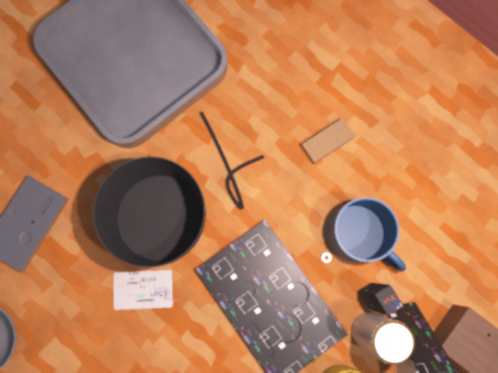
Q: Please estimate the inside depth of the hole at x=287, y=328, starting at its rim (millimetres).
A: 6 mm
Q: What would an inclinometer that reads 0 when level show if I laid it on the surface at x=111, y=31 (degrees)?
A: 0 degrees
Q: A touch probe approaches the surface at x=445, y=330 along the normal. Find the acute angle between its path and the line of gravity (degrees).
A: 89 degrees
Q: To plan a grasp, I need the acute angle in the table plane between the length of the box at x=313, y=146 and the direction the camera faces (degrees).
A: 55 degrees
